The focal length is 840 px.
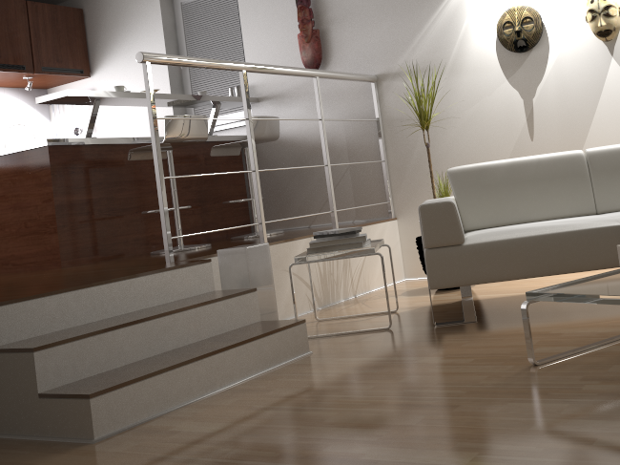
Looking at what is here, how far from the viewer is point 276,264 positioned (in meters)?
4.83

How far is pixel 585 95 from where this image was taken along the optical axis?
516 cm

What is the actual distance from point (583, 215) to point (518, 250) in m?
0.73

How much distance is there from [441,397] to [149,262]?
2244 mm

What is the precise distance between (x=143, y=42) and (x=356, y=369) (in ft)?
15.9

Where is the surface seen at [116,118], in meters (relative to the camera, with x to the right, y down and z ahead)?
(-1.73, -1.03, 7.54)

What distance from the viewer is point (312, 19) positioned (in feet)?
20.5

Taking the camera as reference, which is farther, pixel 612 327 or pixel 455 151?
pixel 455 151

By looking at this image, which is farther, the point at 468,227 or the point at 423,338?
the point at 468,227

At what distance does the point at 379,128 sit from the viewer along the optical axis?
599 centimetres

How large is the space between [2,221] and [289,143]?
2164 mm

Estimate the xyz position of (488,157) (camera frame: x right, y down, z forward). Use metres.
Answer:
(1.21, -0.51, 5.58)

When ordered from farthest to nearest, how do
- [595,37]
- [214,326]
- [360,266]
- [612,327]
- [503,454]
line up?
[360,266], [595,37], [214,326], [612,327], [503,454]

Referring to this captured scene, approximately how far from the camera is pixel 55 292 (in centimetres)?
328

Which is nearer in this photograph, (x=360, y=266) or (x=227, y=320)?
(x=227, y=320)

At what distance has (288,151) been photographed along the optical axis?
6.51 meters

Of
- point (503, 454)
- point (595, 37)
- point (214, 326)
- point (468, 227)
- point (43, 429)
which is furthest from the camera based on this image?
point (595, 37)

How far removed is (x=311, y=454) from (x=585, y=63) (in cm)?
372

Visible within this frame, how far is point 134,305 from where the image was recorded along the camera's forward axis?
3.60m

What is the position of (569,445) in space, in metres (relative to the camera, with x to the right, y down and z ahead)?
(0.63, 0.51, 2.05)

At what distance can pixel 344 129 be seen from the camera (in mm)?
6197

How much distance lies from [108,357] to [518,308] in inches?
79.2

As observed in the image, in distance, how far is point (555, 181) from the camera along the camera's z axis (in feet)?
14.1
